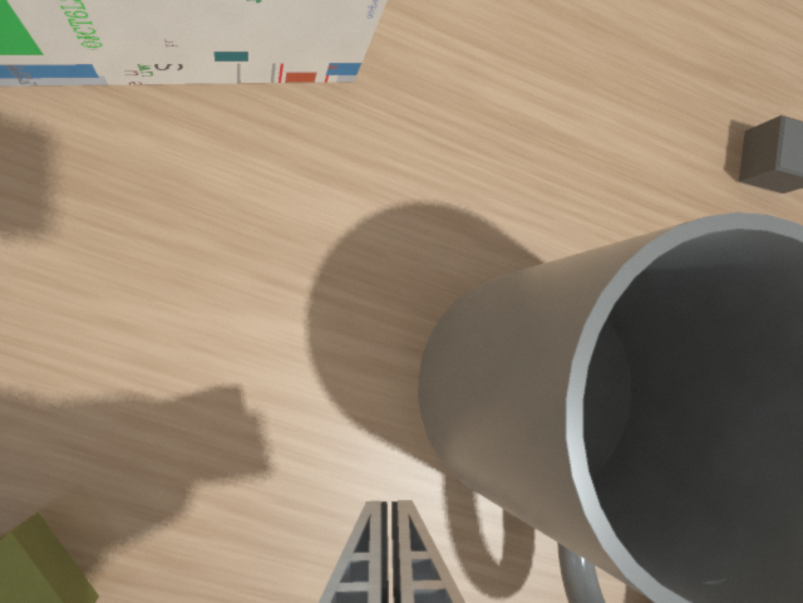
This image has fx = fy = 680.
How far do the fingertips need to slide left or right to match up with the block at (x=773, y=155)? 13.0 centimeters to the right
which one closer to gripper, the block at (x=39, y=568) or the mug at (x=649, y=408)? the block
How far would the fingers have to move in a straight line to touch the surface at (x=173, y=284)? 10.7 centimeters
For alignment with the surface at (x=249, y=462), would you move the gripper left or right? left
